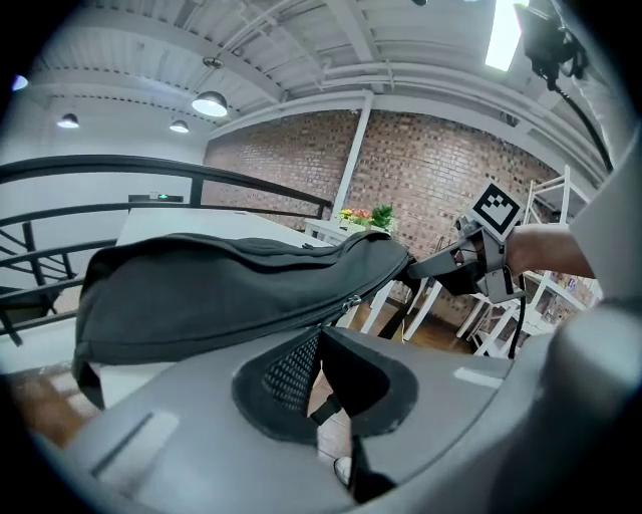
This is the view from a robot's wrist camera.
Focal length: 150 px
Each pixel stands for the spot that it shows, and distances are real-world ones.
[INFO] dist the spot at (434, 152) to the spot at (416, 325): 1.82 meters
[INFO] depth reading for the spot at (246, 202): 2.94 meters
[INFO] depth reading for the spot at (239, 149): 2.93 meters
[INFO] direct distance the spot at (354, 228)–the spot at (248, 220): 0.68 meters
